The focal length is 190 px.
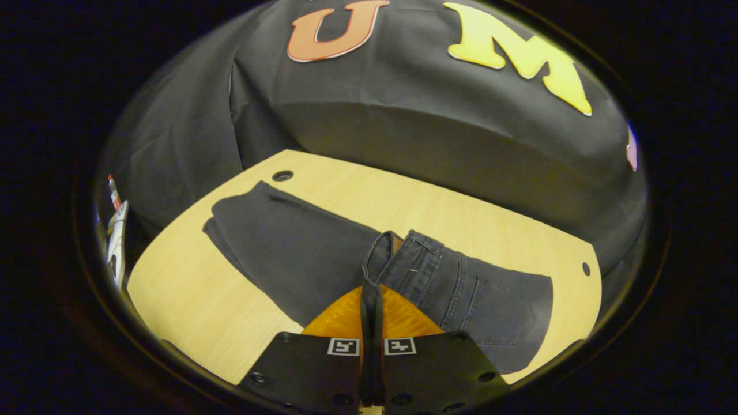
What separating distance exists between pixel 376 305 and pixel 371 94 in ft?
1.433

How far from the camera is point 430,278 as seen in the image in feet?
0.671

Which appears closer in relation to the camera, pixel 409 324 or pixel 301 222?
pixel 409 324

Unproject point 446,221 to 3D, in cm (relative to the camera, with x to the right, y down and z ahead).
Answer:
(14.4, 1.9, 32.9)

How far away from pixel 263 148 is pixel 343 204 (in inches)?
17.98

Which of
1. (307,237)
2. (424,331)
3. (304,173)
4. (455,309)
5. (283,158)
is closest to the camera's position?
(424,331)

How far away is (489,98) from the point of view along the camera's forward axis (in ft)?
0.774

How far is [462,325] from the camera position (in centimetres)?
15.3

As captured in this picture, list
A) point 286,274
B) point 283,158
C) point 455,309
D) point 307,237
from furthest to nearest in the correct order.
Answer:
point 283,158 → point 307,237 → point 286,274 → point 455,309

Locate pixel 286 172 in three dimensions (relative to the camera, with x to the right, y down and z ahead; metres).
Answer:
(-0.214, -0.115, 0.425)

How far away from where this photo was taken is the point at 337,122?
0.420 meters

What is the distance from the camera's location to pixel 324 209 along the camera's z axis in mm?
313

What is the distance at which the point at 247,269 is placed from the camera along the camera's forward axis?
7.94 inches

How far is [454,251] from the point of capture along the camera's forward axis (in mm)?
257

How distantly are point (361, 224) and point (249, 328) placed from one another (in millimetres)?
240

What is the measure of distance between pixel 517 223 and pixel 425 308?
34.8 centimetres

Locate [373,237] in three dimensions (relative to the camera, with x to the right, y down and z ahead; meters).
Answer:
(0.004, 0.042, 0.269)

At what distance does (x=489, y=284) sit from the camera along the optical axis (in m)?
0.203

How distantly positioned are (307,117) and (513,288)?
2.098 ft

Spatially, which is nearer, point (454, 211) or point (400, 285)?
point (400, 285)

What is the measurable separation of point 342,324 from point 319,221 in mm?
219

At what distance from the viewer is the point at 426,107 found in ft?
1.014

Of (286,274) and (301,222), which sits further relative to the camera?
(301,222)
